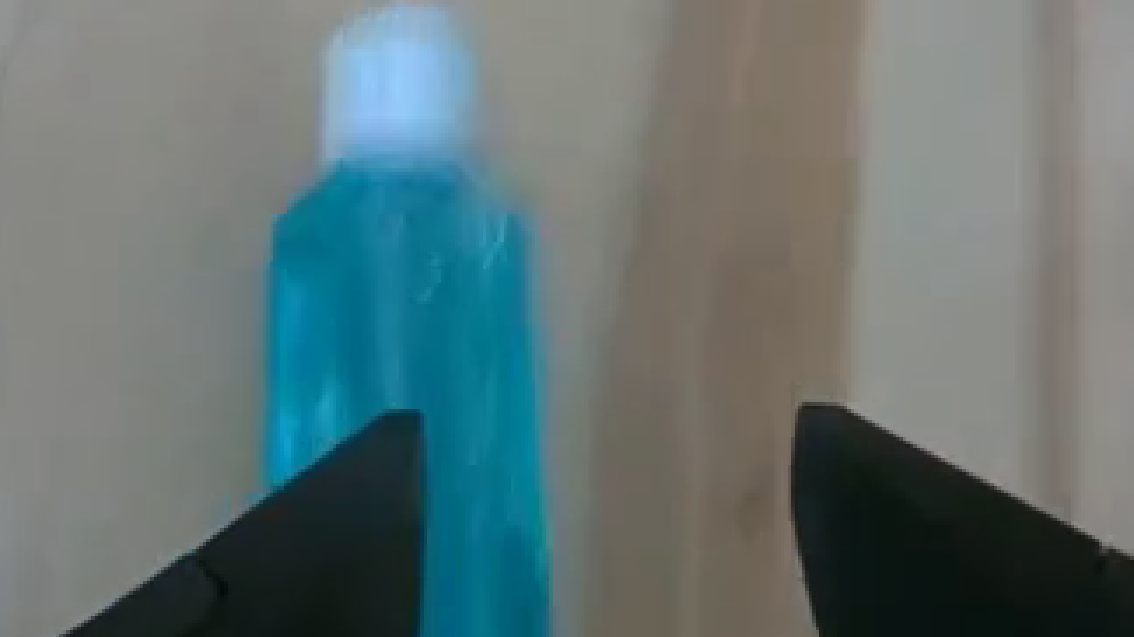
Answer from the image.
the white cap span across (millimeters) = 22
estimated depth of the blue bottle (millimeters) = 152
